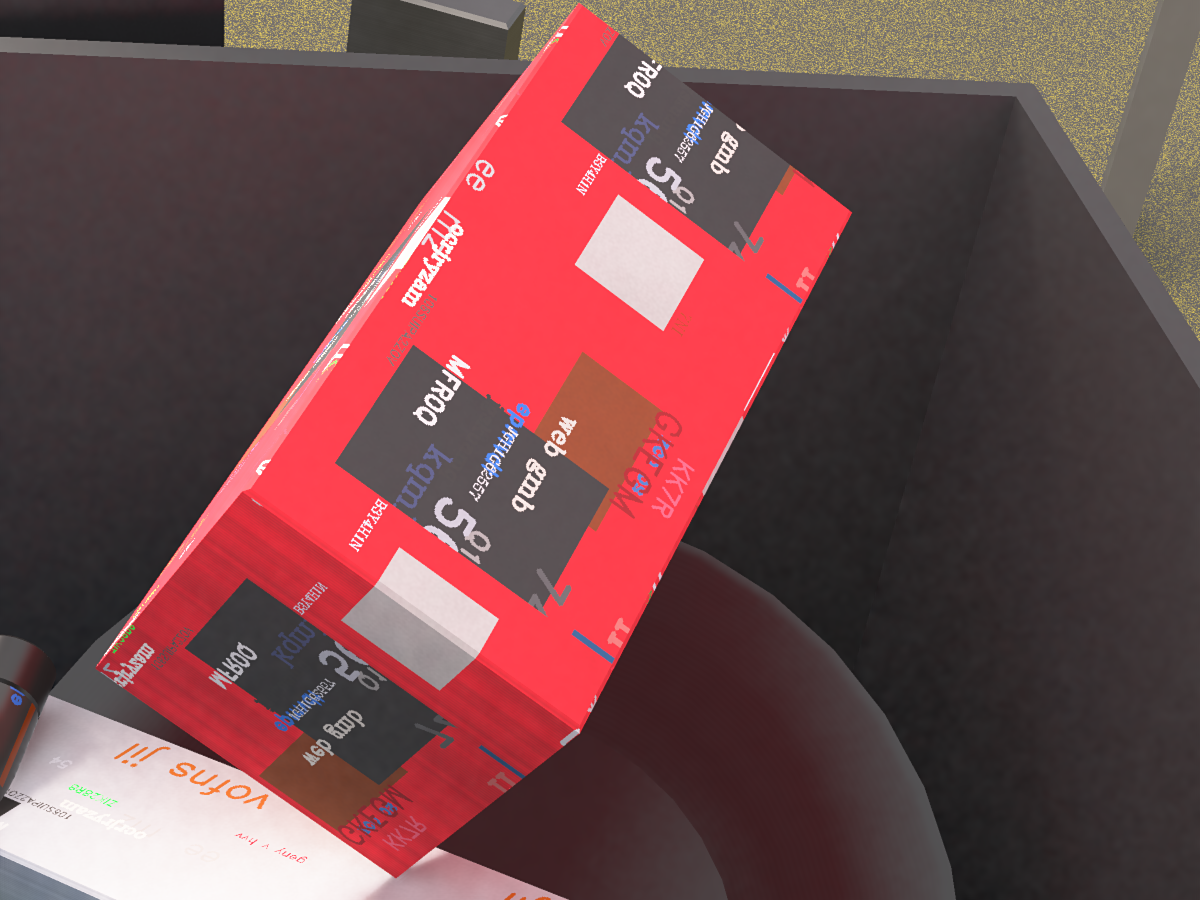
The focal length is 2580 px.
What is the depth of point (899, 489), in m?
0.649
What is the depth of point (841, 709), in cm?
55.0
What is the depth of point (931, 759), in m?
0.631
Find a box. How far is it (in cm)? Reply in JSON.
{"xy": [487, 456], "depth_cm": 42.1}
